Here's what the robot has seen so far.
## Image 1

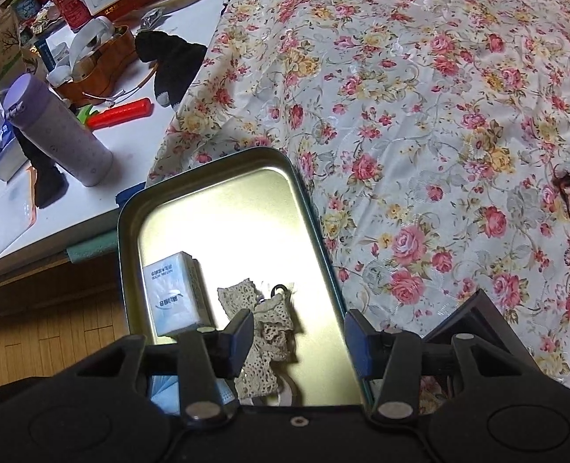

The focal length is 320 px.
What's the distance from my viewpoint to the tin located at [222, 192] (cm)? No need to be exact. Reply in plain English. Close to 35 centimeters.
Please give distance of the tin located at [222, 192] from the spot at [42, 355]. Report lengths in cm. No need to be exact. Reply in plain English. That's roughly 71 centimeters.
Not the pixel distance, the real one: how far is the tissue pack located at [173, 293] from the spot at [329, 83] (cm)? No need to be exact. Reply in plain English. About 25 centimeters apart.
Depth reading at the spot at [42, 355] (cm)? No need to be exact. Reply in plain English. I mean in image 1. Its depth is about 62 centimeters.
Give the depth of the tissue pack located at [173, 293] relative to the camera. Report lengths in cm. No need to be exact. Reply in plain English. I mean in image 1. Roughly 29 centimeters.
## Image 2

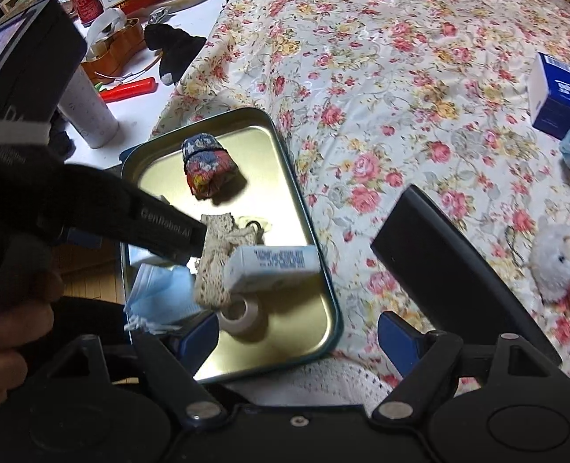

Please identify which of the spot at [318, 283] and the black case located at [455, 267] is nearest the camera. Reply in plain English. That would be the black case located at [455, 267].
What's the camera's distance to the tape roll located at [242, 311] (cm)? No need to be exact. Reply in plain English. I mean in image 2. About 30 centimeters.
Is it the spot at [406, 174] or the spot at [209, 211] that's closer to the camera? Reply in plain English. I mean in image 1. The closer one is the spot at [406, 174].
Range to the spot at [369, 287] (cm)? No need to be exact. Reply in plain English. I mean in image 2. Close to 26 centimeters.
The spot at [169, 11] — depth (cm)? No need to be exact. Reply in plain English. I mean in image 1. Roughly 53 centimeters.
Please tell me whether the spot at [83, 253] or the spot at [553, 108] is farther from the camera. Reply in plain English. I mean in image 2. The spot at [83, 253] is the farther one.
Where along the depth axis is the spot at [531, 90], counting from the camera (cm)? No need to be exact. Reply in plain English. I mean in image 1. Around 24 centimeters.
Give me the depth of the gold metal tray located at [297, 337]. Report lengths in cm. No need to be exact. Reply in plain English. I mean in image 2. That's 29 centimeters.
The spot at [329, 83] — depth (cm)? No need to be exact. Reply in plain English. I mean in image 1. Estimated at 30 centimeters.
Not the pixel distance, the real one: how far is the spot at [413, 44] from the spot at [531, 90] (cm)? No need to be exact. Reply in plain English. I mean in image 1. They're about 14 centimeters apart.
